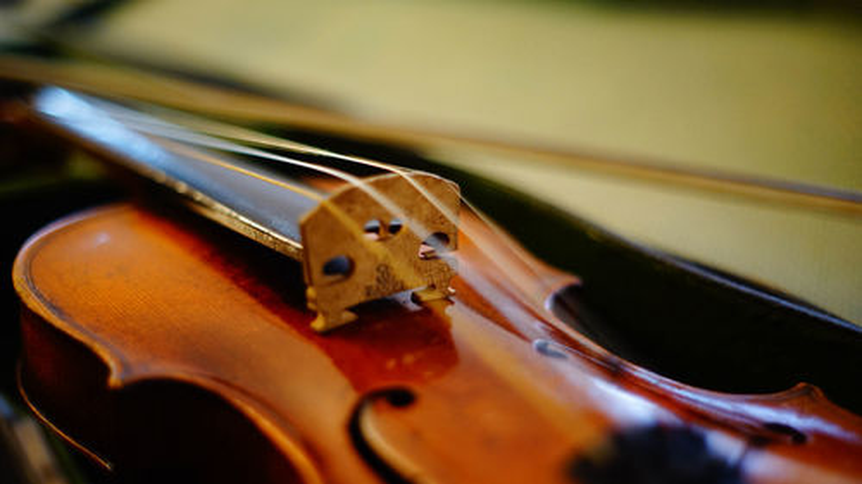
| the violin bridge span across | 4.2cm |
